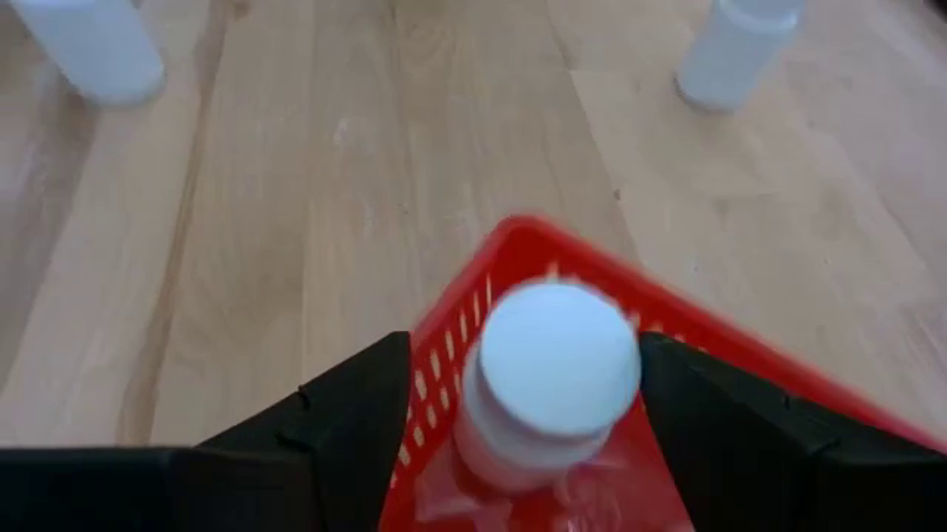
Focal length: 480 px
### After exchanging the positions of the white cap at 560,361 and the bottle at 747,28, would the camera see the bottle at 747,28 as the nearer of the two?
yes

### If one person said the white cap at 560,361 is left of the bottle at 747,28 and another said the bottle at 747,28 is left of the white cap at 560,361, which claim would be wrong, the second claim or the first claim?
the second claim

### Which of the white cap at 560,361 or the bottle at 747,28 would a right-to-left scan of the image pass over second?
the white cap

